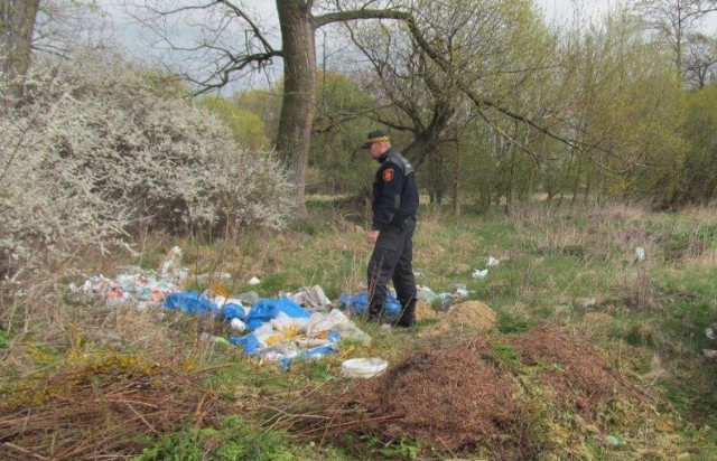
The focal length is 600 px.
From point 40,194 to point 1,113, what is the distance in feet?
6.59

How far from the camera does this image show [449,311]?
639cm

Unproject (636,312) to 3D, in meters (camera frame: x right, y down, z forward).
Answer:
(3.04, 0.90, 6.53)

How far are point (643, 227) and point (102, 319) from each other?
423 inches

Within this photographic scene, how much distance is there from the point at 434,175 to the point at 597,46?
7354mm

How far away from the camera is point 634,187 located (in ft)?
69.9

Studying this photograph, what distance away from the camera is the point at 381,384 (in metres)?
3.93

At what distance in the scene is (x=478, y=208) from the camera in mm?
22594

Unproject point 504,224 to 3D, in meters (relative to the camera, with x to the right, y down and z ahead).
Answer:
(3.62, -0.15, 14.82)

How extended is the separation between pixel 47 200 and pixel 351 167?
26.6 meters

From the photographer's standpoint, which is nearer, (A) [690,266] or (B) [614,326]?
(B) [614,326]

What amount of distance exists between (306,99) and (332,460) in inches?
445

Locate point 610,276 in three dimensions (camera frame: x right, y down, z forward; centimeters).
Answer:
(332, 61, 788)

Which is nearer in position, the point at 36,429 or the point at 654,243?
the point at 36,429

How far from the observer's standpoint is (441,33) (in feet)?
46.2

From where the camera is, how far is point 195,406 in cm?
345

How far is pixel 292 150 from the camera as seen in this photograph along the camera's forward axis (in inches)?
544

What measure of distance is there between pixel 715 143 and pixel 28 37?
78.3 feet

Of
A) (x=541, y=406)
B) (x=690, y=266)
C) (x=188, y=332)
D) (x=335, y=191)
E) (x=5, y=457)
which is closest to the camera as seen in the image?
(x=5, y=457)

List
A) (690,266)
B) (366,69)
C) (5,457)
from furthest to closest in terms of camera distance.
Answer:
1. (366,69)
2. (690,266)
3. (5,457)

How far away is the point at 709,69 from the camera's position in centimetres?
2850

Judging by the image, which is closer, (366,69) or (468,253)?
(468,253)

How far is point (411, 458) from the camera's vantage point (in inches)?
129
